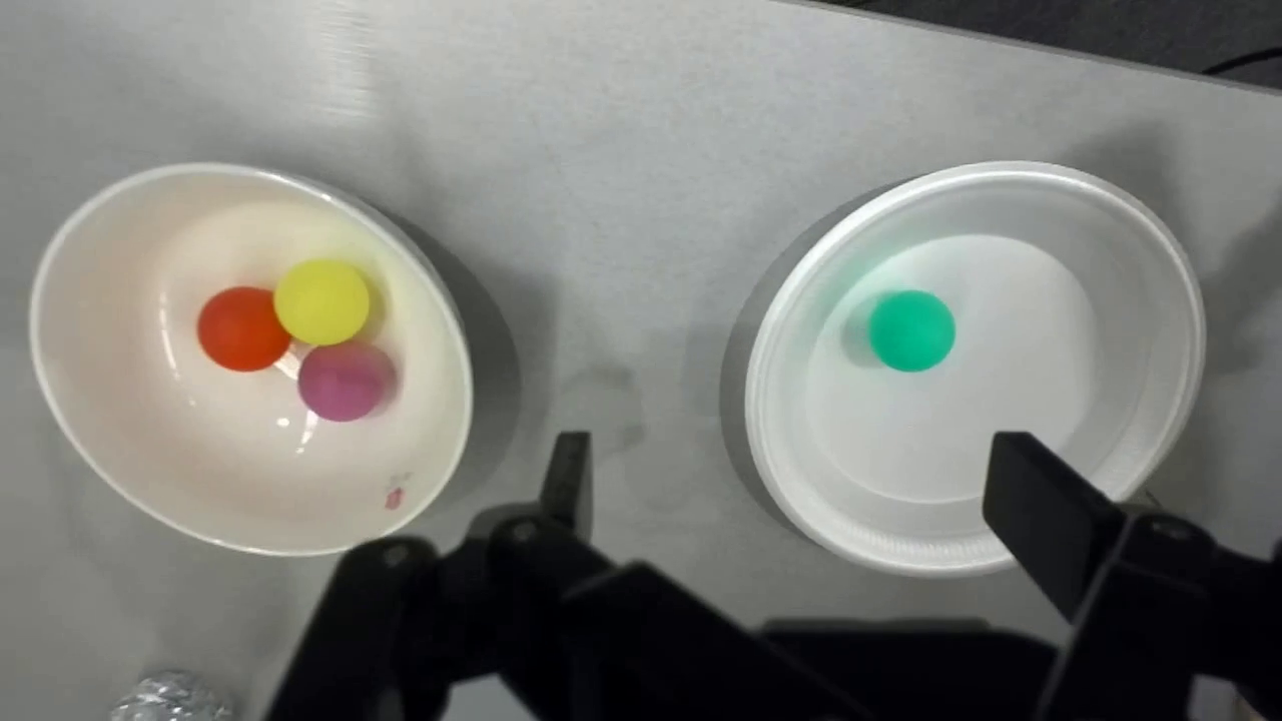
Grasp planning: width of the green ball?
1.6 in
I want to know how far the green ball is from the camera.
13.6 in
